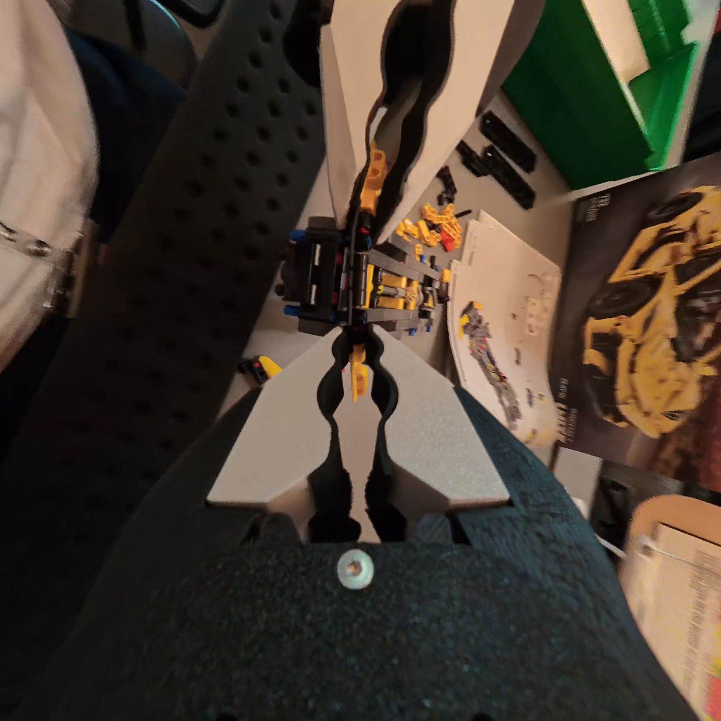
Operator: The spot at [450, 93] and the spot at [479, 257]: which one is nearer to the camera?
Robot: the spot at [450, 93]
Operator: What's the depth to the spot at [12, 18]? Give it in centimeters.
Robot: 17.1 cm
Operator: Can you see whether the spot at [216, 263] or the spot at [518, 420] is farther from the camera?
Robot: the spot at [518, 420]
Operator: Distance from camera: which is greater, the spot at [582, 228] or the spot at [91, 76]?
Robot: the spot at [582, 228]
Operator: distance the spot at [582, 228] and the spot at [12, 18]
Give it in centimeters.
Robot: 60.9 cm
